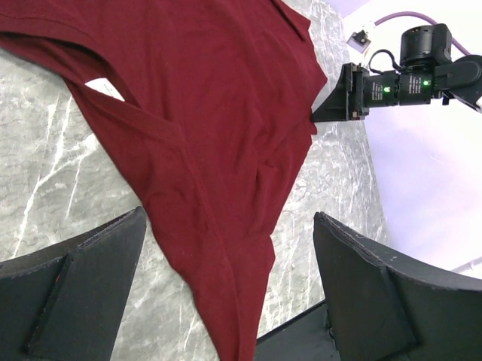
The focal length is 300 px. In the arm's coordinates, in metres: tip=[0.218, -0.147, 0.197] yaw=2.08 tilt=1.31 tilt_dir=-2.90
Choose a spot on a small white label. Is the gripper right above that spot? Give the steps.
Small white label: pixel (101, 84)
Spot straight below the gripper: (96, 244)
Offset right in the picture ≈ -0.023 m
Offset up in the picture ≈ 0.163 m
Picture right, in the arm's axes = (cos(yaw), sin(yaw)) = (cos(2.08), sin(2.08)) = (-0.487, 0.873)
Picture up, in the arm's axes = (-sin(yaw), cos(yaw)) = (-0.873, -0.487)
Move = offset right × picture right + offset up × picture up = -0.023 × (-0.487, 0.873) + 0.163 × (-0.873, -0.487) = (-0.131, -0.099) m
Target = tip + move = (0.218, -0.147) + (-0.131, -0.099) = (0.087, -0.246) m
Length of the move = √((-0.131)² + (-0.099)²) = 0.164 m
Lined up (within 0.02 m)? 0.164 ≥ 0.02, so no
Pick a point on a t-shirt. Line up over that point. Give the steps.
T-shirt: pixel (206, 131)
Spot straight below the gripper: (96, 244)
Offset right in the picture ≈ 0.114 m
Offset up in the picture ≈ 0.156 m
Picture right, in the arm's axes = (cos(yaw), sin(yaw)) = (cos(2.08), sin(2.08)) = (-0.487, 0.873)
Picture up, in the arm's axes = (-sin(yaw), cos(yaw)) = (-0.873, -0.487)
Move = offset right × picture right + offset up × picture up = 0.114 × (-0.487, 0.873) + 0.156 × (-0.873, -0.487) = (-0.192, 0.024) m
Target = tip + move = (0.218, -0.147) + (-0.192, 0.024) = (0.026, -0.123) m
Length of the move = √((-0.192)² + 0.024²) = 0.193 m
Lined up to begin with (within 0.02 m)? 0.193 ≥ 0.02, so no
